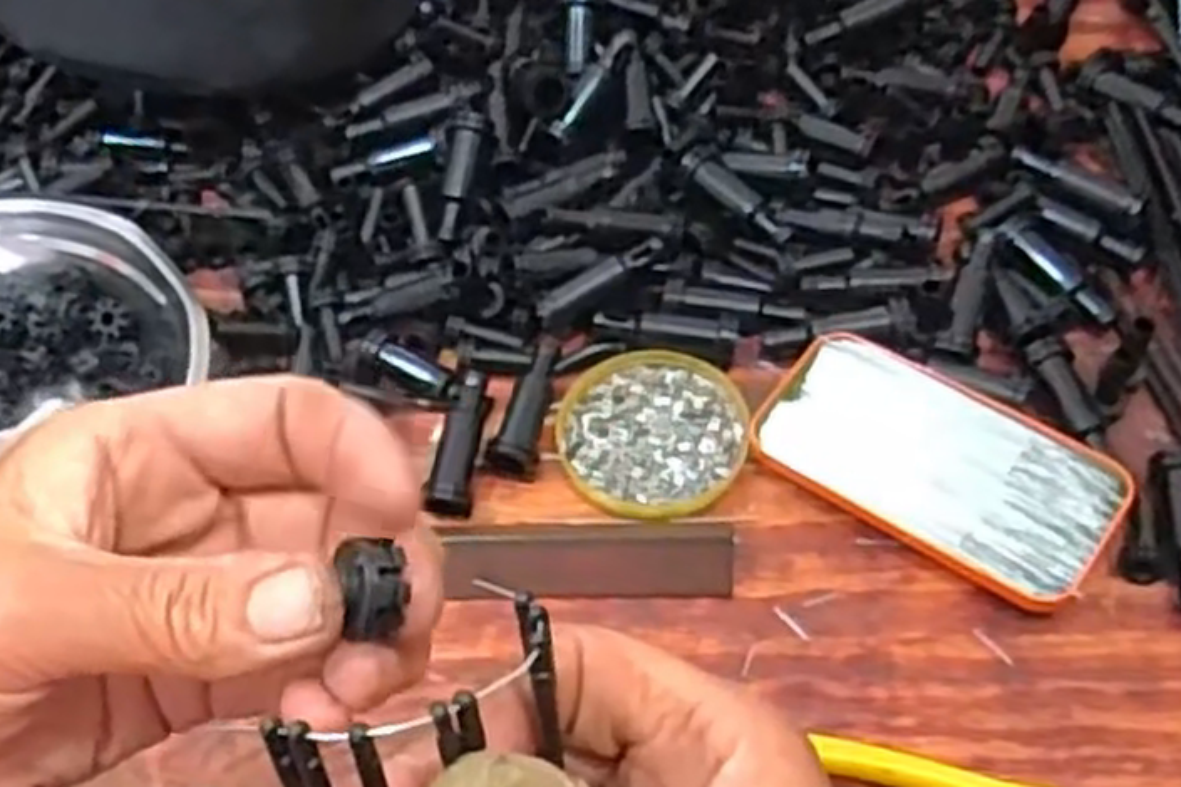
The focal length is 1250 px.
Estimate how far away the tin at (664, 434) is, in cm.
55.4
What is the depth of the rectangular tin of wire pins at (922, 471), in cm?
51.8
